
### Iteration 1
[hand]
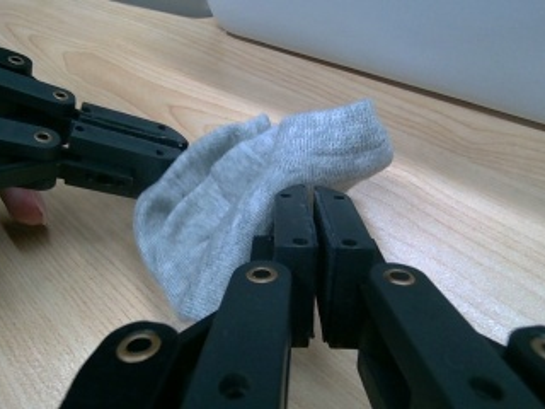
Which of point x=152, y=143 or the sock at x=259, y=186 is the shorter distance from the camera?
sock at x=259, y=186
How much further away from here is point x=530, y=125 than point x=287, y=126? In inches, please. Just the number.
2.3
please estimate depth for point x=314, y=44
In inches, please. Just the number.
7.8
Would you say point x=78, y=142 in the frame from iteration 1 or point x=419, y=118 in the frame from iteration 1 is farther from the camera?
point x=419, y=118 in the frame from iteration 1
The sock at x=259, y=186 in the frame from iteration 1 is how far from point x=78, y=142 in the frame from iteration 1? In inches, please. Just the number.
2.7

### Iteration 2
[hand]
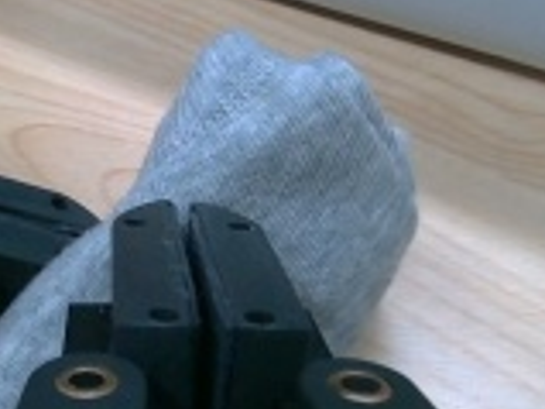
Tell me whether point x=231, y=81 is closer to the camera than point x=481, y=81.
Yes
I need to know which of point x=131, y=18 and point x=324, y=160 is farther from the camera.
point x=131, y=18
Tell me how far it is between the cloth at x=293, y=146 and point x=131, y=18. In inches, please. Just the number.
5.0
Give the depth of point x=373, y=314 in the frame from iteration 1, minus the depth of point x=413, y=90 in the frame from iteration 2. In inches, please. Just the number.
-4.5

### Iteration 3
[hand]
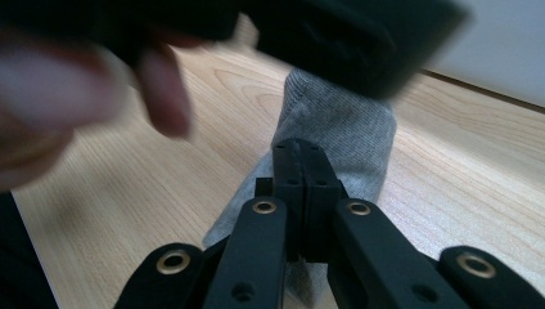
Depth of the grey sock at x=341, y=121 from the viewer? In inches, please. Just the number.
3.6
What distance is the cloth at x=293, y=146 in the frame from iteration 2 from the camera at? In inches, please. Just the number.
3.6
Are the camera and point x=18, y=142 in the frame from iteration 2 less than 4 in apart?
No
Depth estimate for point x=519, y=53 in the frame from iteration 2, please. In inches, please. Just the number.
7.0
